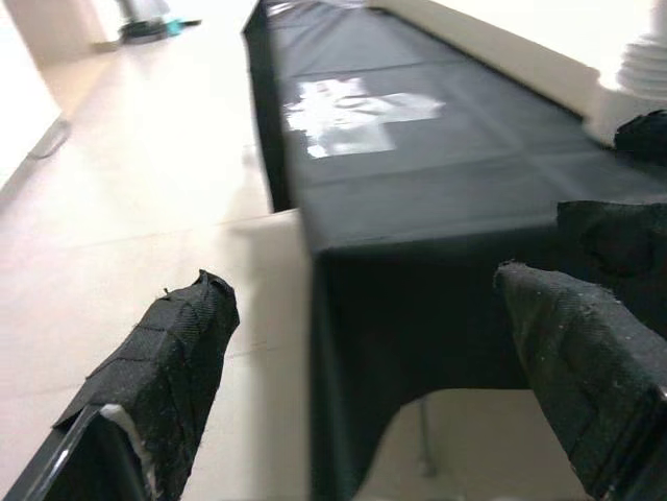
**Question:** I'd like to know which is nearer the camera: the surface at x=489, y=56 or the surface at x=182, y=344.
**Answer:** The surface at x=182, y=344

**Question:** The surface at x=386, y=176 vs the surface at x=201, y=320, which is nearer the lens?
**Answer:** The surface at x=201, y=320

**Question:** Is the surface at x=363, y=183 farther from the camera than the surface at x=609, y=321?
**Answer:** Yes

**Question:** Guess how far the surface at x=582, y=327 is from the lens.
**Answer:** 2.9 inches

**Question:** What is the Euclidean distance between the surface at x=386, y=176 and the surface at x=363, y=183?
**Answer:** 0.7 inches

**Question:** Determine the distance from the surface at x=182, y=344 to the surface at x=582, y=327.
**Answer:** 2.7 inches

